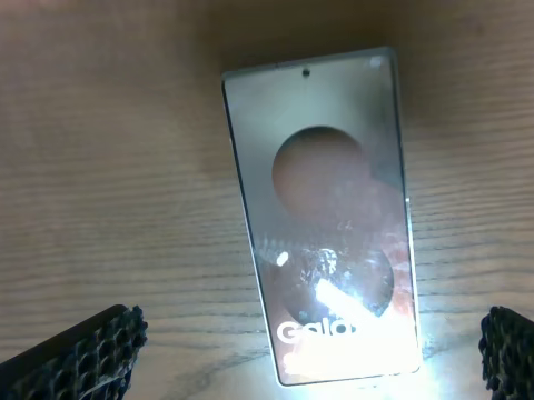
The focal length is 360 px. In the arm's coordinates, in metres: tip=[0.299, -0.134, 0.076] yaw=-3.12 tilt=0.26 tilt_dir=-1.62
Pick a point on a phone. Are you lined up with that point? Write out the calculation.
Phone: at (320, 211)
Spot straight below the gripper: (307, 244)
Offset right in the picture ≈ 0.006 m
Offset up in the picture ≈ 0.016 m
Picture right, in the arm's axes = (cos(yaw), sin(yaw)) = (cos(-3.12), sin(-3.12)) = (-1.000, -0.022)
Picture up, in the arm's axes = (-sin(yaw), cos(yaw)) = (0.022, -1.000)
Move = offset right × picture right + offset up × picture up = 0.006 × (-1.000, -0.022) + 0.016 × (0.022, -1.000) = (-0.006, -0.016) m
Target = tip + move = (0.299, -0.134) + (-0.006, -0.016) = (0.293, -0.150) m
Distance to move = √((-0.006)² + (-0.016)²) = 0.017 m
Lined up (within 0.02 m)? 0.017 < 0.02, so yes
